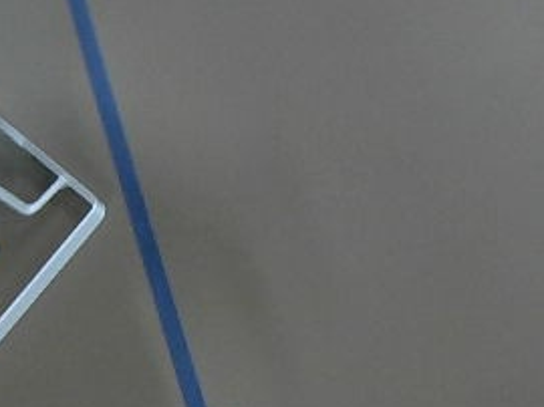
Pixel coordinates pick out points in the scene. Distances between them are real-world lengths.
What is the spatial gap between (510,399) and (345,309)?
0.302 feet

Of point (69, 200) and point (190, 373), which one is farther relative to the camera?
point (69, 200)

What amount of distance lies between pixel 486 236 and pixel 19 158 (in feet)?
0.811

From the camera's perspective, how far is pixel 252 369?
1.511ft

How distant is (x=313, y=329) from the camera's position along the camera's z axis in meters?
0.462

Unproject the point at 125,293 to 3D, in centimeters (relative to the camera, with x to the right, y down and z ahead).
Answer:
(-7.3, 4.6, 48.3)

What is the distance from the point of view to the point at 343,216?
1.562ft

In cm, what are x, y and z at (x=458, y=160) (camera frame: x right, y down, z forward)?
(9.5, -2.2, 47.5)

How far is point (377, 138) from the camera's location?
0.486 m

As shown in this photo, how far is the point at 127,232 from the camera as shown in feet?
1.615

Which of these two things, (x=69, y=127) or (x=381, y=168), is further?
(x=69, y=127)

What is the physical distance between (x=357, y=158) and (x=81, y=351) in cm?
17.0

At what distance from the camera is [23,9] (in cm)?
54.2

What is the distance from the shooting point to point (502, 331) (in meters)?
0.446

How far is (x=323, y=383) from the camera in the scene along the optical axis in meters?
0.453

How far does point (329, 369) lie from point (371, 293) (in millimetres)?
43

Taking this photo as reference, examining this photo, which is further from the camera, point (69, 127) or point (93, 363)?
point (69, 127)

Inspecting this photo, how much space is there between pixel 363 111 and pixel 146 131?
115 millimetres

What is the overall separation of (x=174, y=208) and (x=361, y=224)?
0.097 m

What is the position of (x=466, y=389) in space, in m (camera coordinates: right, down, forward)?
(0.093, 0.090, 0.441)

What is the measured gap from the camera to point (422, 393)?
443mm
